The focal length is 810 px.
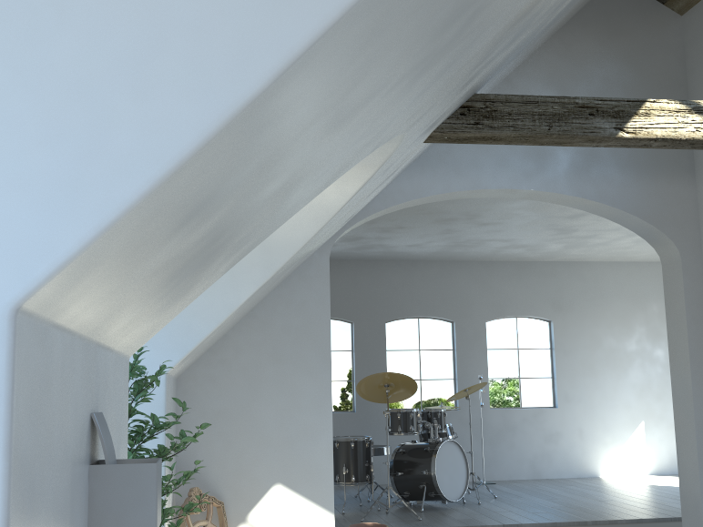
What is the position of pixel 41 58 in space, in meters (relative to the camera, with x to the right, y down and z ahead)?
(-0.37, -0.24, 0.95)

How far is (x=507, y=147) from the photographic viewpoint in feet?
19.2

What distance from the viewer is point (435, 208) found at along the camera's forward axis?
25.8 feet

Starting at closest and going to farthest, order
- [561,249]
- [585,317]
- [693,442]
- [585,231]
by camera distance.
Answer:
[693,442] < [585,231] < [561,249] < [585,317]

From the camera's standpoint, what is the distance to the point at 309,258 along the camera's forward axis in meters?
5.48

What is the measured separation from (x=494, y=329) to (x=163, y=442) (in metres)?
7.68

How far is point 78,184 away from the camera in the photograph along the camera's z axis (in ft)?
3.18

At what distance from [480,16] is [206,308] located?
2.48m

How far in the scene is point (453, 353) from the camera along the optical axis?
1096 cm

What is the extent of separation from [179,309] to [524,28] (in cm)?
204

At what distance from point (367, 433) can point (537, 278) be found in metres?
3.18

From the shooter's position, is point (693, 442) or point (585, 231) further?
point (585, 231)

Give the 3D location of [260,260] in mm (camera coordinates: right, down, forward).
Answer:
(-458, -14, 4064)

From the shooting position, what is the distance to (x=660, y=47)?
6.19 m

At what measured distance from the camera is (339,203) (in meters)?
3.90

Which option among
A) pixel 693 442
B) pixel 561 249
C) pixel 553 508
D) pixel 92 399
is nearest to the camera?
pixel 92 399

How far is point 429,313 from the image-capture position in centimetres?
1090

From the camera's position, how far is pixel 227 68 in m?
0.99

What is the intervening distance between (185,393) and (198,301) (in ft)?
4.35

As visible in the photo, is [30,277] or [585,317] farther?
[585,317]

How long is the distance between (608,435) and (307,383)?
701cm

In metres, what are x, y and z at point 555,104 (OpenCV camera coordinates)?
(1.14, -0.89, 4.57)

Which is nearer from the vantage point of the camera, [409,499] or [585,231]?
[409,499]
